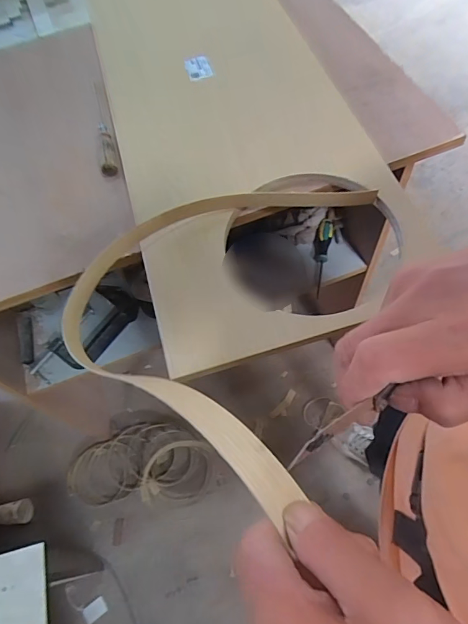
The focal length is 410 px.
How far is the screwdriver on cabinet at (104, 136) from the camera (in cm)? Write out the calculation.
Edges: (100, 82), (110, 178)
True span ≈ 15.1 cm
Span in pixels = sqrt((110 - 100)^2 + (178 - 82)^2) = 97 px
Depth = focal length * true span / span in pixels = 410 * 15.1 / 97 = 63.8 cm
